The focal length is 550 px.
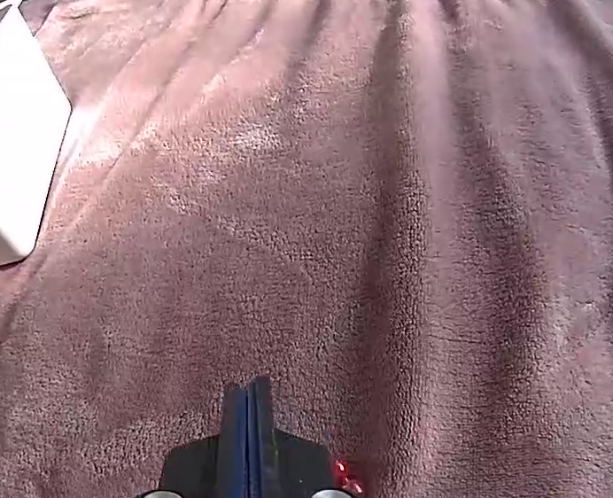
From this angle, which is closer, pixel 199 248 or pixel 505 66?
pixel 199 248

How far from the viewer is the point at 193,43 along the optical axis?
381mm

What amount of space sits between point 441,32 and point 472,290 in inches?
7.24

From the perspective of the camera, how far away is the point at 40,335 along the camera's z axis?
23.5 centimetres

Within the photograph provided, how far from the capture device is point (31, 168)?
30.6 cm

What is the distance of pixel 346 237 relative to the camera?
0.229 meters

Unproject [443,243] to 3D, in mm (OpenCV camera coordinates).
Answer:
(55, -2, 213)

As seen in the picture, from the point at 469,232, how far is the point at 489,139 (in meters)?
0.054

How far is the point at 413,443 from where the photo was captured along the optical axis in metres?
0.172

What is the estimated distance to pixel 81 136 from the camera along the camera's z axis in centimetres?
33.9

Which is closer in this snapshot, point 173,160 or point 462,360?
point 462,360

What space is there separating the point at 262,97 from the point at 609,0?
248mm

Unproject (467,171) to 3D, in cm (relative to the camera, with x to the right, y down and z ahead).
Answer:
(7.3, -3.5, 23.6)

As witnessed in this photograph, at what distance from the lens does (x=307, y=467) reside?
9.0 centimetres

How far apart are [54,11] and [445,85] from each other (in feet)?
1.440

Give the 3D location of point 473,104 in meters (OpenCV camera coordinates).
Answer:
(0.086, -0.073, 0.261)

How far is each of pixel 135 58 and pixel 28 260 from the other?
188mm

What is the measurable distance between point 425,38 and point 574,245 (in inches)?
6.51

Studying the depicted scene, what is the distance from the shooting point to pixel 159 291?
0.238 metres

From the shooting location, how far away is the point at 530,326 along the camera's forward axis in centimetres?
18.8

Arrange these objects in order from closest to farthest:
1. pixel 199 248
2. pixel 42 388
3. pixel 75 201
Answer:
pixel 42 388 < pixel 199 248 < pixel 75 201

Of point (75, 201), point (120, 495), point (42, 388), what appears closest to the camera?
point (120, 495)

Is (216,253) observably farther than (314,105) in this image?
No
